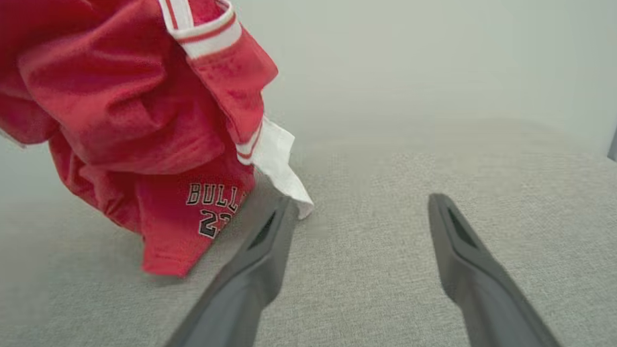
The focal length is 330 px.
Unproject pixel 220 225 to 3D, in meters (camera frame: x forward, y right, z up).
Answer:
(0.314, -0.079, -0.048)

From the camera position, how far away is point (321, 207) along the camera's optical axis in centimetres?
34.1

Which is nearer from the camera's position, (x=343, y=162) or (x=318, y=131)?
(x=343, y=162)

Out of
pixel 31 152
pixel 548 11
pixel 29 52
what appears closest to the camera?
pixel 29 52

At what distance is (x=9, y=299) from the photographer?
0.305 metres

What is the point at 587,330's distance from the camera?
0.632 feet

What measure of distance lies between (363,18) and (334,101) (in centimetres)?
18.9

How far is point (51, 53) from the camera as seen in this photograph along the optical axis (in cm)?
20.5

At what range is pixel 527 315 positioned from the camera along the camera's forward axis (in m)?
0.060

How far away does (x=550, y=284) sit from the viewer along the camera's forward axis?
0.734 ft

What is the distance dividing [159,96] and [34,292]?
218mm

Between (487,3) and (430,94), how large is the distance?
0.734 ft

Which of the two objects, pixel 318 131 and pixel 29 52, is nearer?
pixel 29 52

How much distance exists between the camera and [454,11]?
68.2cm

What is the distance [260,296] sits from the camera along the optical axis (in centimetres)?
8.2

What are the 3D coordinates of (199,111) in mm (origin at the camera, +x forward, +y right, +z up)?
(251, -77, 45)

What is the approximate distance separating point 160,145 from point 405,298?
0.206 metres

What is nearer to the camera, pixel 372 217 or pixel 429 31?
pixel 372 217

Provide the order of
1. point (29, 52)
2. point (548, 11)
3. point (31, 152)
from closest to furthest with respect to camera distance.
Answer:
point (29, 52), point (548, 11), point (31, 152)

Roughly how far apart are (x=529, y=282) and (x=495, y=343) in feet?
0.716

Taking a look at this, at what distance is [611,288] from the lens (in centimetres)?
21.3

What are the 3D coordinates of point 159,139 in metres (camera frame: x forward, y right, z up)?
(0.243, -0.102, 0.023)

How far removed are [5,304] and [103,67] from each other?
237mm
